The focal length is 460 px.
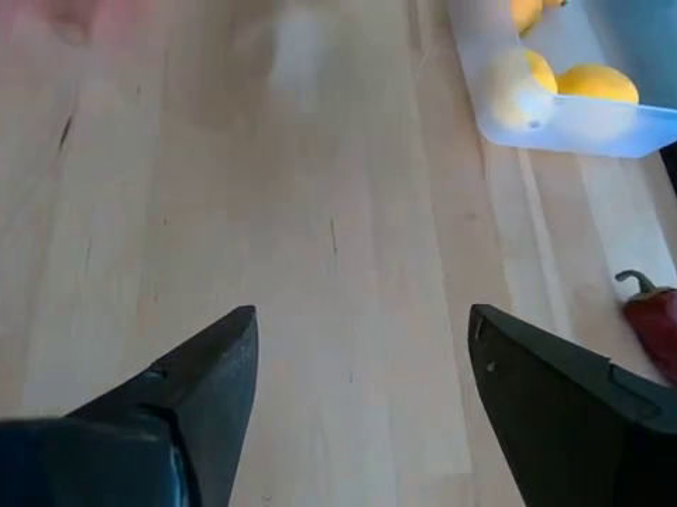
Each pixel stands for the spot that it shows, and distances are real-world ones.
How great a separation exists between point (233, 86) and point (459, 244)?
18.9cm

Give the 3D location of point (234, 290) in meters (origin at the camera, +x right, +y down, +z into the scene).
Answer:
(-0.059, 0.021, 0.258)

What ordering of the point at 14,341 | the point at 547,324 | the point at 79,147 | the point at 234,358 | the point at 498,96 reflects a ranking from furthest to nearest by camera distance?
the point at 498,96, the point at 547,324, the point at 79,147, the point at 14,341, the point at 234,358

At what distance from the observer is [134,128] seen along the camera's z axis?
0.28m

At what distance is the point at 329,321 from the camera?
269mm

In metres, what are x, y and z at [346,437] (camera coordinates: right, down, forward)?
(0.004, 0.099, 0.247)

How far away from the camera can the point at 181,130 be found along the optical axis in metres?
0.29

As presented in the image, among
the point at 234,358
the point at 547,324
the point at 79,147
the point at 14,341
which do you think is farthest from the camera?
the point at 547,324

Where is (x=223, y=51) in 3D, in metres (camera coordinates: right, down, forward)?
(-0.082, -0.144, 0.321)

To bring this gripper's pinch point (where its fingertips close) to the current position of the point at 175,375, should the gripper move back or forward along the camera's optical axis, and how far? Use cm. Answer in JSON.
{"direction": "back", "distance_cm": 3.9}

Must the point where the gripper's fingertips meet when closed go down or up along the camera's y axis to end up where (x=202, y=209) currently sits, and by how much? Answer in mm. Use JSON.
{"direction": "up", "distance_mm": 45}

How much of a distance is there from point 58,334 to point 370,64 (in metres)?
0.29

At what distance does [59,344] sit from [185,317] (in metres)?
0.06

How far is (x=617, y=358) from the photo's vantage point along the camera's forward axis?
322mm

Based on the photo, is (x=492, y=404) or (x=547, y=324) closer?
(x=492, y=404)

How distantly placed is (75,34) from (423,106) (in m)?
0.25

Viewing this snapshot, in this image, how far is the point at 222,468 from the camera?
8.1 cm

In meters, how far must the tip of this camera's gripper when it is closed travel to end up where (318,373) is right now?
0.15

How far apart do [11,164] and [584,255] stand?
0.38 metres

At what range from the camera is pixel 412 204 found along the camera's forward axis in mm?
319

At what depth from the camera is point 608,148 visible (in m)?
0.39

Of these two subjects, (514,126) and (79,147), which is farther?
(514,126)

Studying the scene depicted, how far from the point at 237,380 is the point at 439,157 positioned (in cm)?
28.9

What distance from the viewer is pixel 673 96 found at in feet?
1.32

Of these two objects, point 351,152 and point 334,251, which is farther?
point 351,152

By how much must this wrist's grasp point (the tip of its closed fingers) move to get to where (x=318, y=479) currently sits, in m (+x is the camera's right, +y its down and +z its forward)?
(-0.016, 0.098, 0.125)

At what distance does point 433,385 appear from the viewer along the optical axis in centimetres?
27.4
